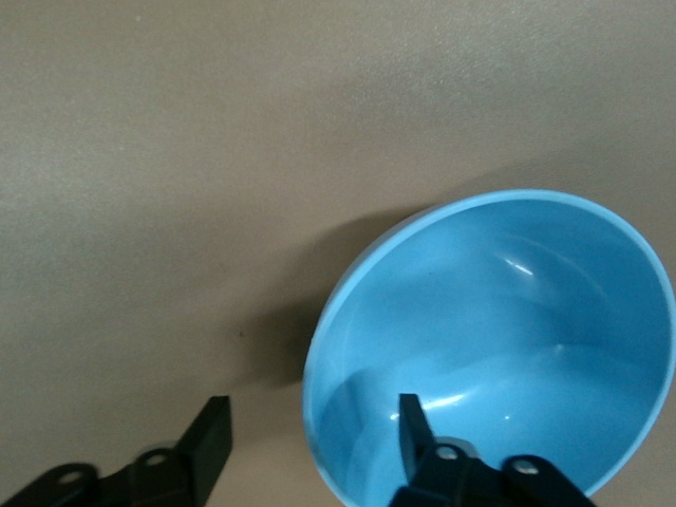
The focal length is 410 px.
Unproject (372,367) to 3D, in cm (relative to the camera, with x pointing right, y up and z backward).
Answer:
(1.3, -4.7, -17.7)

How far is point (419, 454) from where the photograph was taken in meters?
0.117

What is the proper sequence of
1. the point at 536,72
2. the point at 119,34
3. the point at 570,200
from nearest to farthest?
the point at 570,200
the point at 119,34
the point at 536,72

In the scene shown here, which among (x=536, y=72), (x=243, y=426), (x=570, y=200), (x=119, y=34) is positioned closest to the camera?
(x=570, y=200)

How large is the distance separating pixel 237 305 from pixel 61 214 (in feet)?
0.244

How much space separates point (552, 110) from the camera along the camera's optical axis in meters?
0.170

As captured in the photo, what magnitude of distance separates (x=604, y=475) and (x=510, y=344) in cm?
5.8

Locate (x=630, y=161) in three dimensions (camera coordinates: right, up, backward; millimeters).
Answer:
(129, 43, -181)

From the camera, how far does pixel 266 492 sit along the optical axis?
0.201 m

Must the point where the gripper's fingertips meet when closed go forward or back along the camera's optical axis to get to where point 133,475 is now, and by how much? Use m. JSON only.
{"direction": "back", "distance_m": 0.059}

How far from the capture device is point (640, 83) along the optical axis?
17.2 centimetres

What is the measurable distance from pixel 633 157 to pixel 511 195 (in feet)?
0.335

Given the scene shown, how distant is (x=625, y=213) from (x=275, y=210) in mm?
161

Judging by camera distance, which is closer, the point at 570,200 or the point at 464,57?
the point at 570,200

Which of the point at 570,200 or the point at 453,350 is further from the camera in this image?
the point at 453,350

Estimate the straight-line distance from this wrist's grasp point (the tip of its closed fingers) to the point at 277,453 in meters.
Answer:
0.049

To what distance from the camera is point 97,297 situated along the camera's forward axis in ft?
0.538

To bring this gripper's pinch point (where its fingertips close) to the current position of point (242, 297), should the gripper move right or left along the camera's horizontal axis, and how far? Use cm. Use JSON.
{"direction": "left", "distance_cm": 3.1}

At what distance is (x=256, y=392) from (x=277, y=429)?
0.074 ft

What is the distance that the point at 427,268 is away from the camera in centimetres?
17.0

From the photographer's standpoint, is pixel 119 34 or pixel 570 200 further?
pixel 119 34

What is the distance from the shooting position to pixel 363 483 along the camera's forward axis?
0.494 ft

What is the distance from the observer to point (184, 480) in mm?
101

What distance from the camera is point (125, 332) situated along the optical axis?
6.66 inches

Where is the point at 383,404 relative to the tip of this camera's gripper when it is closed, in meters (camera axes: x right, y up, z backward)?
(0.029, -0.002, -0.014)

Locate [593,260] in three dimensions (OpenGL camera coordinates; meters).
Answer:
(0.093, -0.001, -0.150)

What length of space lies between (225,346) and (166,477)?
0.076 m
